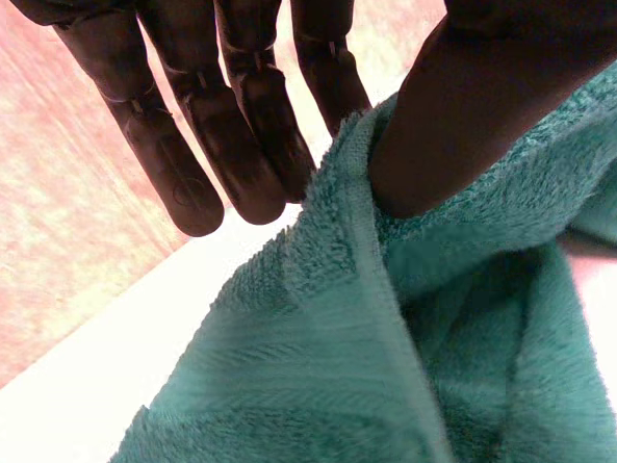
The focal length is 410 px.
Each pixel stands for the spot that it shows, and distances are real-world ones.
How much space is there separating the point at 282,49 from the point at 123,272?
1.540 ft

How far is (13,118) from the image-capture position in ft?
1.684

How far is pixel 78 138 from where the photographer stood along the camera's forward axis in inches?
21.91

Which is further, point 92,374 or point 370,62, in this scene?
point 370,62

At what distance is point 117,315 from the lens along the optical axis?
527 mm

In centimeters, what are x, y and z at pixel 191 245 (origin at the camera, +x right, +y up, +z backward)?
(-18.0, -2.1, -62.9)

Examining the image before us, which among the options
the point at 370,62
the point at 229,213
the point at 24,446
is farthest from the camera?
the point at 370,62

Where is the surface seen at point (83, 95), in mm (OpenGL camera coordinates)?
(-311, 188, -557)

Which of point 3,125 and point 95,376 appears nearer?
point 95,376

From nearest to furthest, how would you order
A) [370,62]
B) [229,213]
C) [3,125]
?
[3,125]
[229,213]
[370,62]

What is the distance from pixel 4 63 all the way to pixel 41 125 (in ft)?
0.265

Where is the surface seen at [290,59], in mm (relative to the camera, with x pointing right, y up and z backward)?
(-33, 315, -744)

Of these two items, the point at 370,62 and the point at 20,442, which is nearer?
the point at 20,442

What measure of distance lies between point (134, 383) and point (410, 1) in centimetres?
94.2

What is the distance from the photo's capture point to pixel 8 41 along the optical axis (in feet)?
1.661

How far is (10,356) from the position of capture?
525mm

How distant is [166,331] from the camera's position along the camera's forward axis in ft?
1.327

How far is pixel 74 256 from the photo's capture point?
0.561 m

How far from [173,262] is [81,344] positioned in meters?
0.159

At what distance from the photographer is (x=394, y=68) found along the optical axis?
0.897 meters

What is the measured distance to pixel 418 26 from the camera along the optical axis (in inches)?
36.79

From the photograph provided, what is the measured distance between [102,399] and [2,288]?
274 millimetres

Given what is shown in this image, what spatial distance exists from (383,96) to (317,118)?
0.187 m
